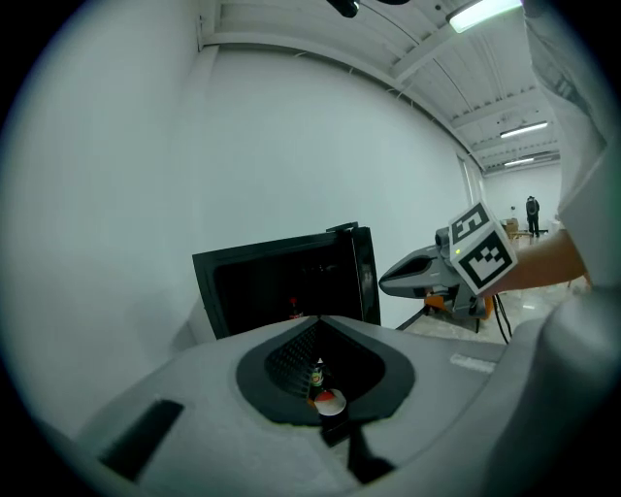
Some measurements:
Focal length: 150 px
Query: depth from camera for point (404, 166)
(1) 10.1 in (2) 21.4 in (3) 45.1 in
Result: 3
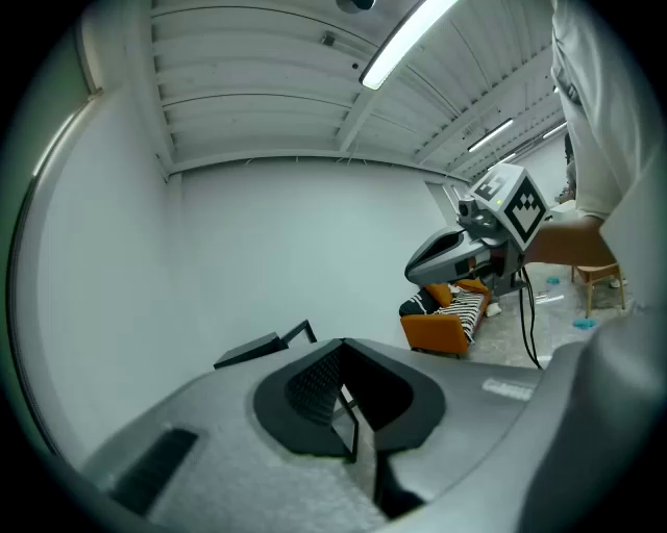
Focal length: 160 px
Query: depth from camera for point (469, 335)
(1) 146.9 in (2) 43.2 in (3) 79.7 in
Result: 2
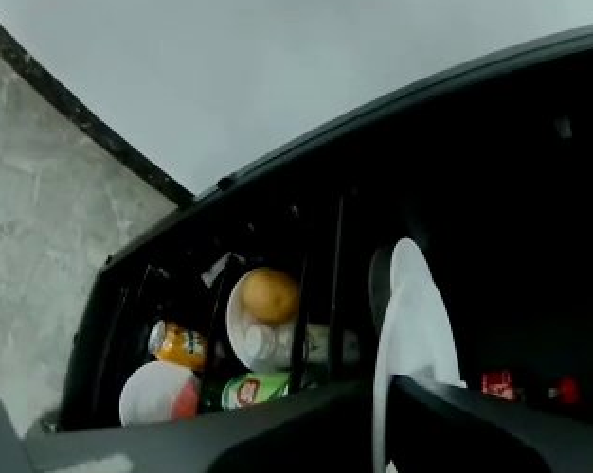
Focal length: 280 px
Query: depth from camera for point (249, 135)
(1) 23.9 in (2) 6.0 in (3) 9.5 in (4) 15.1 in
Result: 1
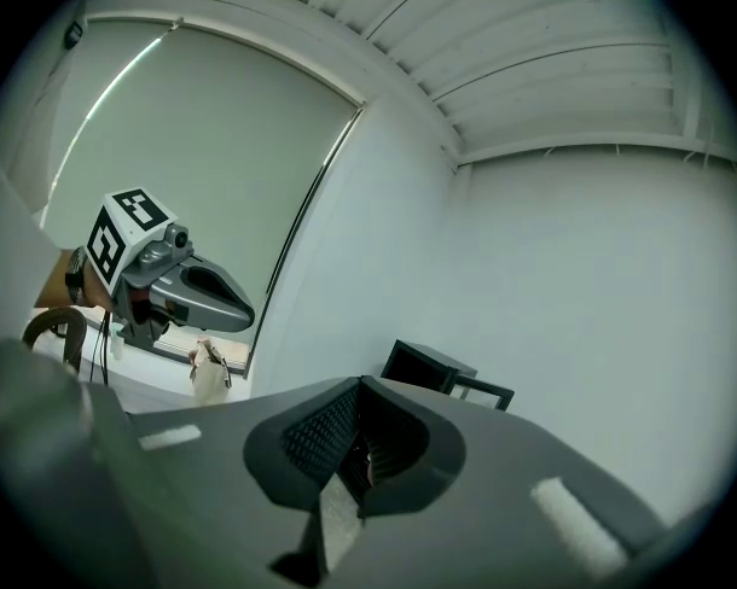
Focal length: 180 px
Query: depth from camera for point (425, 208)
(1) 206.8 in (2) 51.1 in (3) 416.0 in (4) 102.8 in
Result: 2
